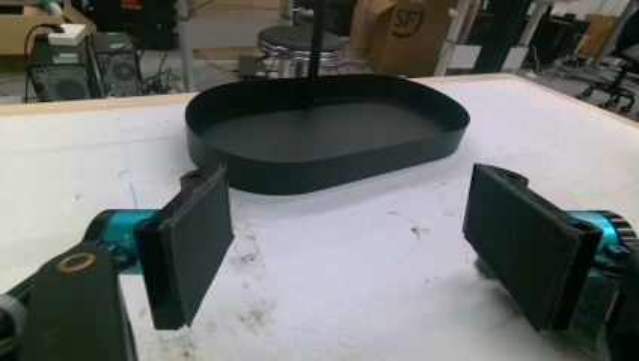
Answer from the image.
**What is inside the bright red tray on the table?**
The tray is black, and looks empty.

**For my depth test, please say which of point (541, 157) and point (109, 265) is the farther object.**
point (541, 157)

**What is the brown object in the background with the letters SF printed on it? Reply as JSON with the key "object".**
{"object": "cardboard box"}

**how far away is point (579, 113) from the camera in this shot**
50.6 cm

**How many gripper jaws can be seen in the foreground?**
There are two gripper jaws in the foreground.

